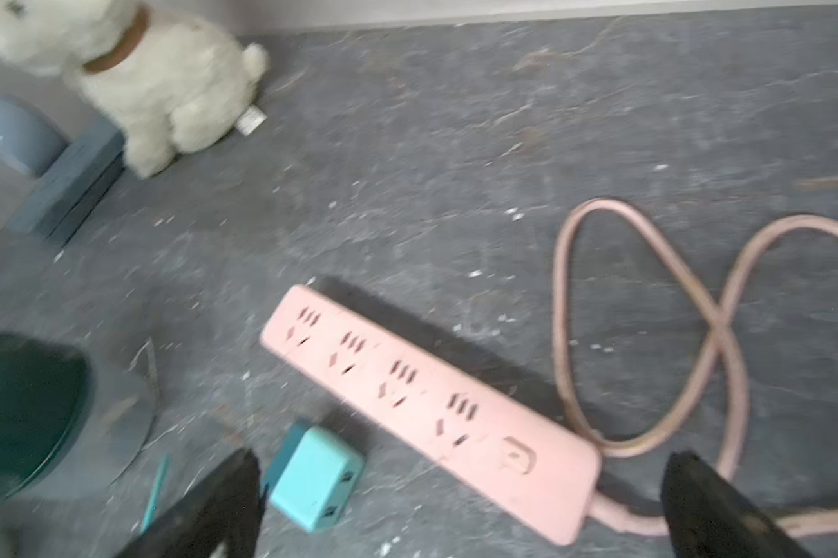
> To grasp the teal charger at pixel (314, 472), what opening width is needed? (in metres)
0.053 metres
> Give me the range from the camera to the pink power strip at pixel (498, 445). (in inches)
8.9 inches
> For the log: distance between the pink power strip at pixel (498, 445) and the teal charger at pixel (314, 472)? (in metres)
0.110 metres
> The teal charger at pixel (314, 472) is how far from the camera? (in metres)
0.249 metres
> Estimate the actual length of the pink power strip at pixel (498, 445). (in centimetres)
23.1 centimetres
